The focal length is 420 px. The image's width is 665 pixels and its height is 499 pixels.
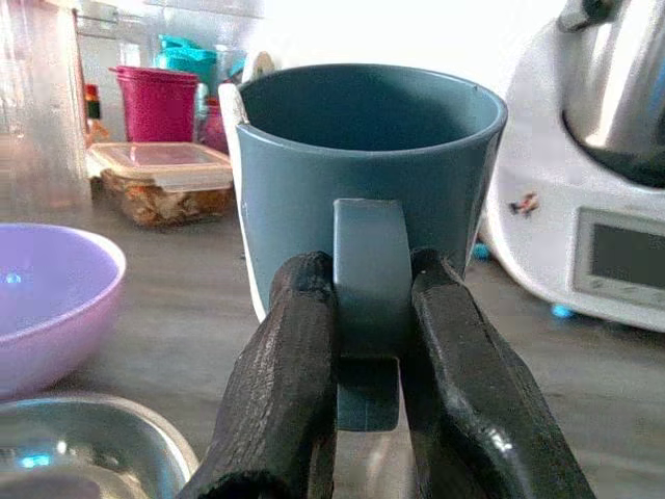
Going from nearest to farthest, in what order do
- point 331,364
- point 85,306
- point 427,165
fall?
point 331,364 < point 427,165 < point 85,306

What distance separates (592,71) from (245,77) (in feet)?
1.411

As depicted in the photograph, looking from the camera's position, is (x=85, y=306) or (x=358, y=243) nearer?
(x=358, y=243)

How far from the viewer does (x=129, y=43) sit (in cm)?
64.7

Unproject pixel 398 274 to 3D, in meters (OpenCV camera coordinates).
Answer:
(0.012, 0.006, 0.078)

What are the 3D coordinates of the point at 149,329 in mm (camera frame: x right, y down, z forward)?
(-122, 58, 280)

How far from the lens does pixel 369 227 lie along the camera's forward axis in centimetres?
8.3

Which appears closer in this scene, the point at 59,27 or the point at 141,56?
the point at 59,27

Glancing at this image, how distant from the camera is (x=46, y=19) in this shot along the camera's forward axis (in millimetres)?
306

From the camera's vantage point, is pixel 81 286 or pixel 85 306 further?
pixel 81 286

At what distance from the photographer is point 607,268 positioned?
34.3cm

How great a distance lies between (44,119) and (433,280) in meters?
0.359

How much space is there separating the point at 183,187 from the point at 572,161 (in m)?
0.371

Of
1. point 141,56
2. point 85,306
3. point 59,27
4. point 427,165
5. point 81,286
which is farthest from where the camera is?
point 141,56

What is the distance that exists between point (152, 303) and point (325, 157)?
0.881 feet

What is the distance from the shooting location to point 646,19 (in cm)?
35.3

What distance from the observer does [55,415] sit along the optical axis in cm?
17.8

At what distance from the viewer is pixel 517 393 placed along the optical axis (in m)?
0.058

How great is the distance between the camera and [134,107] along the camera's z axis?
52.4 centimetres

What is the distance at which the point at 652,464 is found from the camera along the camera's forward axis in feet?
0.731

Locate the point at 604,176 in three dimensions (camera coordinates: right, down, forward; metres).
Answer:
(0.245, -0.059, 0.373)

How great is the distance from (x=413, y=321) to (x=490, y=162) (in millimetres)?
56

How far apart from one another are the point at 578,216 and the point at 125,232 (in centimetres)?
43.1
